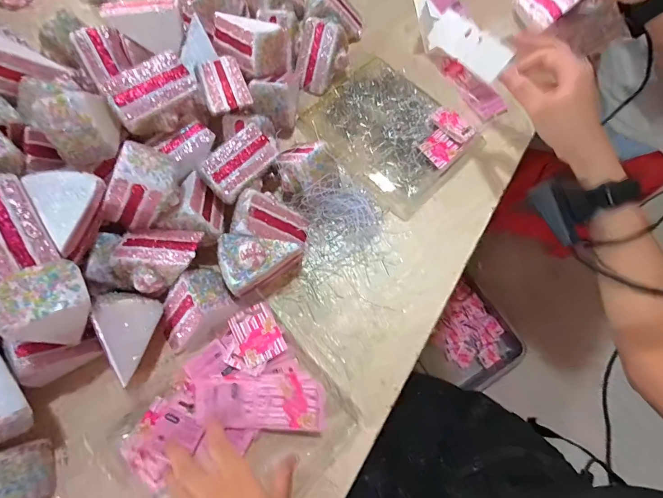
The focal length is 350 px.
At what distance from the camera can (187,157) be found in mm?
403

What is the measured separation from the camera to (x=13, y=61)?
15.28 inches

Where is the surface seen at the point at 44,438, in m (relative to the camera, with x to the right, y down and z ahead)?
(-0.293, 0.194, 0.359)

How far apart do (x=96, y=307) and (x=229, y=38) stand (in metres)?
0.350

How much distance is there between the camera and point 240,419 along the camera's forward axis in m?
0.351

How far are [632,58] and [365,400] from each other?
675 millimetres

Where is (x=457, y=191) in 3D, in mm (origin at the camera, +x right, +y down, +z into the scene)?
(163, -74, 453)

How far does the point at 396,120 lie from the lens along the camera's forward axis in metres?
0.469

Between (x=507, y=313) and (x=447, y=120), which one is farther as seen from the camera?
(x=507, y=313)

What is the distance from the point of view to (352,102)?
1.625 ft

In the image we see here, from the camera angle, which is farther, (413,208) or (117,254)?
(413,208)

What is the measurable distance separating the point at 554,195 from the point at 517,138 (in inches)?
5.94

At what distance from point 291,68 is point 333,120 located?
0.097 meters

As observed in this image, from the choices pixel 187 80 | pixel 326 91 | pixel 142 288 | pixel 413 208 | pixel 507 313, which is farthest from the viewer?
pixel 507 313

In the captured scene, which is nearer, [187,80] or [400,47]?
[187,80]

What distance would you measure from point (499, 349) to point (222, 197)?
0.952m

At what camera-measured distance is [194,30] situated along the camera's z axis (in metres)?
0.443

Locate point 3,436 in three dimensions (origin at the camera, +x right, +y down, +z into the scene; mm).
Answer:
(-282, 161, 302)

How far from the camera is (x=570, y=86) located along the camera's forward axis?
35.1 centimetres

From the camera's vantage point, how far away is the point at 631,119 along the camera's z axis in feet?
2.058

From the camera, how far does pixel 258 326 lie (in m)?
0.373

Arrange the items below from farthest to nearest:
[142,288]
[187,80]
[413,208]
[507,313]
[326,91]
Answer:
[507,313] → [326,91] → [413,208] → [187,80] → [142,288]

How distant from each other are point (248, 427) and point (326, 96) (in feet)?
1.388
